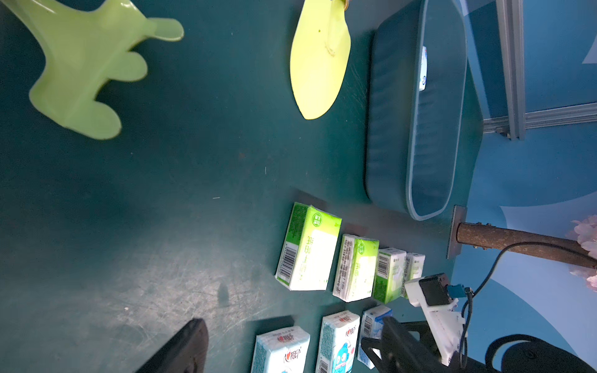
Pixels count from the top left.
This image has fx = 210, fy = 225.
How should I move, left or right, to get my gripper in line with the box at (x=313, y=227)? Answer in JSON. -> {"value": "right"}
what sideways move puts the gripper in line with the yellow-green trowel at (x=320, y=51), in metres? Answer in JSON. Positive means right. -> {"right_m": 0.025}
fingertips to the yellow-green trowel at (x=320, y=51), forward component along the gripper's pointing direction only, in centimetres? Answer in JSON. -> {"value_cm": 17.3}
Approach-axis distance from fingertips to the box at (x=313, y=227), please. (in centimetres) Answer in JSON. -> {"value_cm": 9.9}
